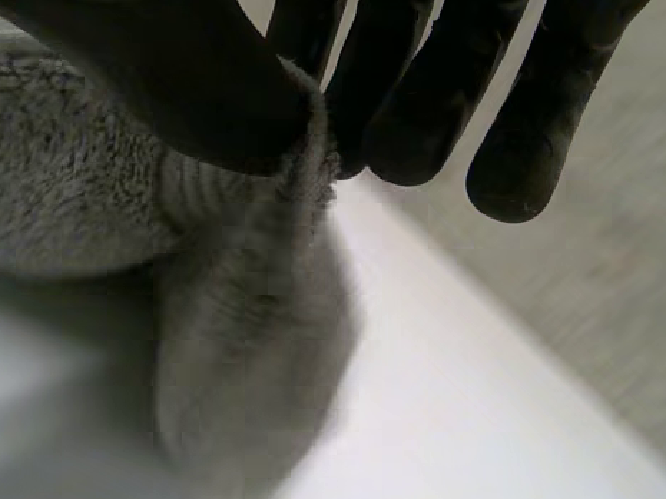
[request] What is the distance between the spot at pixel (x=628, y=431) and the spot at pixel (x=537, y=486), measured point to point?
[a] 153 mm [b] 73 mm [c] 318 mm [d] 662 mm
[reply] [c]
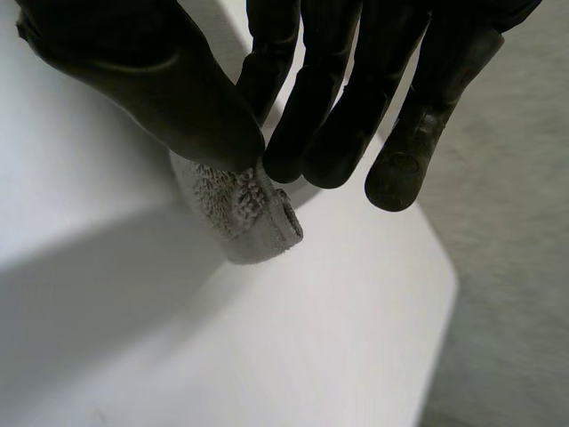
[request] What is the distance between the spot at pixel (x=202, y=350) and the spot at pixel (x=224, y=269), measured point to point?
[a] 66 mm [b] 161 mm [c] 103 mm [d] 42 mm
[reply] [a]
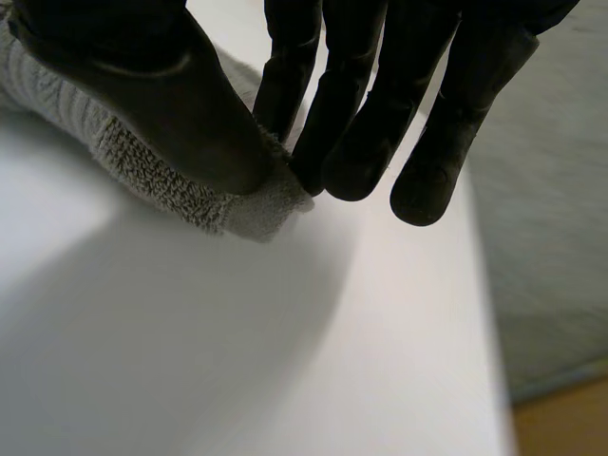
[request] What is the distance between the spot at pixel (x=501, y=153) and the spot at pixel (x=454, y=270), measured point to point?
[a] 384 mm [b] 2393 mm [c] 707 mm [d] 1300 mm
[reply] [a]
